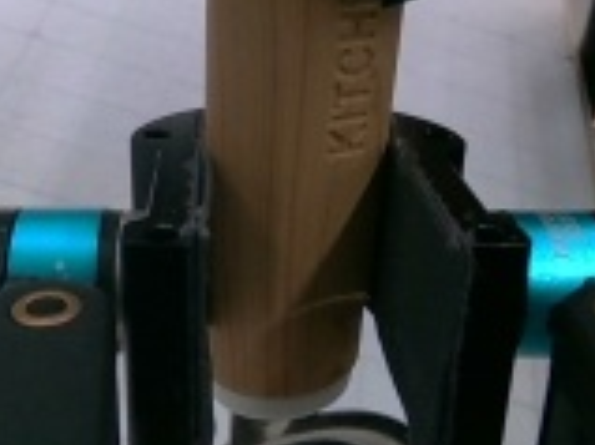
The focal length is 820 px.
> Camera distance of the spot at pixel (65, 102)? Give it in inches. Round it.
Approximately 9 inches.
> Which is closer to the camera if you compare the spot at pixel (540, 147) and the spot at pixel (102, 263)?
I'd say the spot at pixel (102, 263).
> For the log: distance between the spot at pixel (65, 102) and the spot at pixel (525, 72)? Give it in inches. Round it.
Just about 7 inches.
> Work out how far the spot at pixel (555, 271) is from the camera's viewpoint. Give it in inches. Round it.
3 inches from the camera.
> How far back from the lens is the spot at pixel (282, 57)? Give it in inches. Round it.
About 3 inches from the camera.
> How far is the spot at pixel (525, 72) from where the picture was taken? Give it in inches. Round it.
Roughly 12 inches.
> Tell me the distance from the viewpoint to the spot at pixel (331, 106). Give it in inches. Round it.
Estimated at 3 inches.
